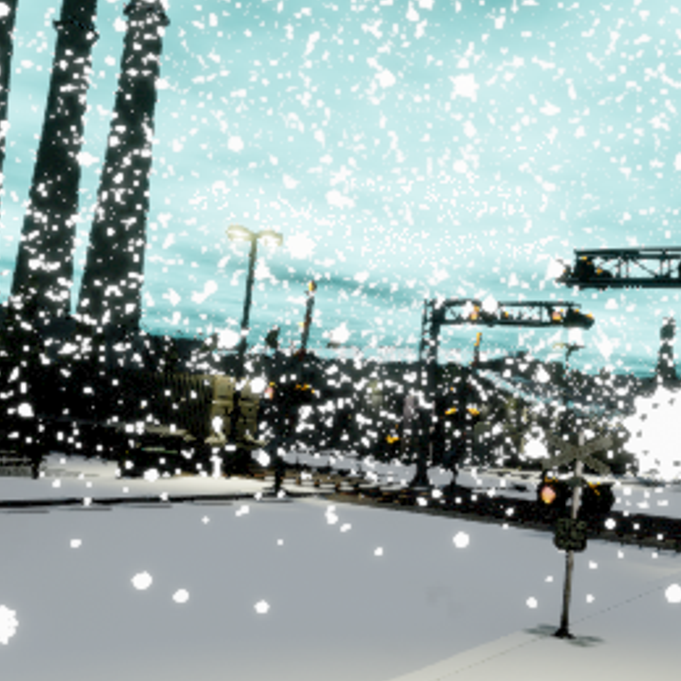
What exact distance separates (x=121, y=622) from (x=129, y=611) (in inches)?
25.7

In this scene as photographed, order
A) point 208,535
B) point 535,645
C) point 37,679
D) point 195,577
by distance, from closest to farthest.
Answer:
point 37,679, point 535,645, point 195,577, point 208,535

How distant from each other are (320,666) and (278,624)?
82.8 inches

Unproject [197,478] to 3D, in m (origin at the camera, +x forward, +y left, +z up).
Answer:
(34.00, 5.08, -5.45)

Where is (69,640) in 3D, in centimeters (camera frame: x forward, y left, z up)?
(1103, 315, -372)

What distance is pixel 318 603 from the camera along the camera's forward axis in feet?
45.0

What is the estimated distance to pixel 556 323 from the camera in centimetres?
3539

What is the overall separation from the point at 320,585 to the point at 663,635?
6.30 metres

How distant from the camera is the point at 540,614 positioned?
44.8ft

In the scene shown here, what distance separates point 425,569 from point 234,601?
5209 millimetres

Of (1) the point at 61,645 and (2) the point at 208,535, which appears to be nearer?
(1) the point at 61,645

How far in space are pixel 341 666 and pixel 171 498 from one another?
1704 cm

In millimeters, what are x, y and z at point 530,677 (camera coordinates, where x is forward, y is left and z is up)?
(9096, -2178, -3841)

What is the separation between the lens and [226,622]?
12267 mm

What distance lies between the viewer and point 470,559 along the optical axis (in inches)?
758

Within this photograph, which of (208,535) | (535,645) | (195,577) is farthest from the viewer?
(208,535)

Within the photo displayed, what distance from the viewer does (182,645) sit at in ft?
36.0

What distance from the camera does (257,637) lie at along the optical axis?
37.6 feet

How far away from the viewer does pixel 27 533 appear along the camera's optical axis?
63.9 feet

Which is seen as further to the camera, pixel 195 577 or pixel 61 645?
pixel 195 577

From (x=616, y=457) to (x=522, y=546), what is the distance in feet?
153

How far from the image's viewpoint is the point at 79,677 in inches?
378

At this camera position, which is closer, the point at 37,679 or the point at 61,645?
the point at 37,679
